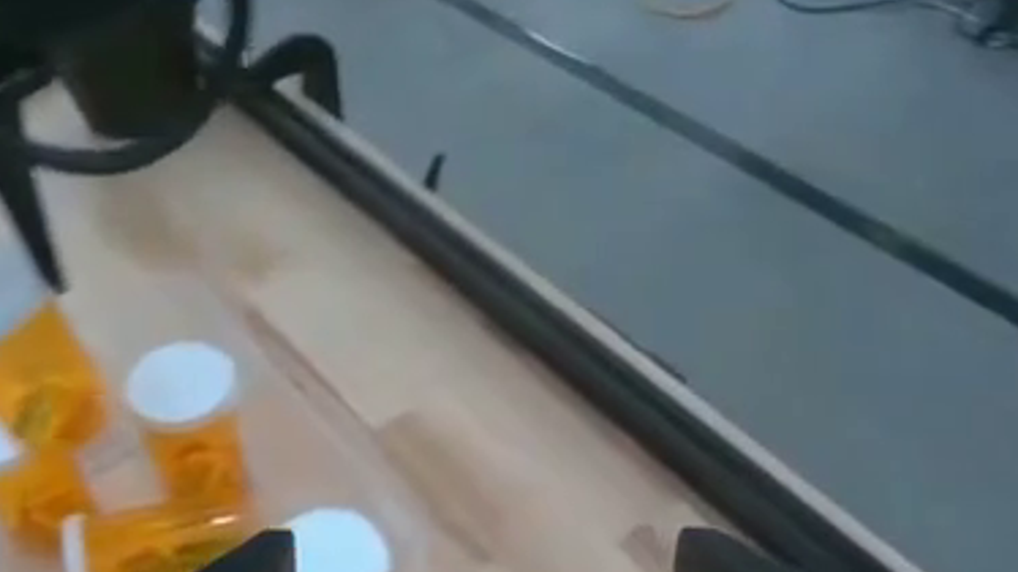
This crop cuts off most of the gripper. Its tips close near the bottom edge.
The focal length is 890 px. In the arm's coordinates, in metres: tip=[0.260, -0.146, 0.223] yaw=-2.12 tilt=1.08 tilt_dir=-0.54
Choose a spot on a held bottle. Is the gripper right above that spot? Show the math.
Held bottle: at (14, 350)
Going straight down, the gripper lands: below the picture
Error right in the picture ≈ -0.135 m
Error up in the picture ≈ 0.139 m
Picture right, in the arm's axes = (cos(yaw), sin(yaw)) = (cos(-2.12), sin(-2.12)) = (-0.522, -0.853)
Picture up, in the arm's axes = (-sin(yaw), cos(yaw)) = (0.853, -0.522)
Move = error right × picture right + error up × picture up = -0.135 × (-0.522, -0.853) + 0.139 × (0.853, -0.522) = (0.189, 0.043) m
Goal = tip + move = (0.260, -0.146) + (0.189, 0.043) = (0.449, -0.103) m
Length of the move = √(0.189² + 0.043²) = 0.194 m
Lined up (within 0.02 m)? 0.194 ≥ 0.02, so no
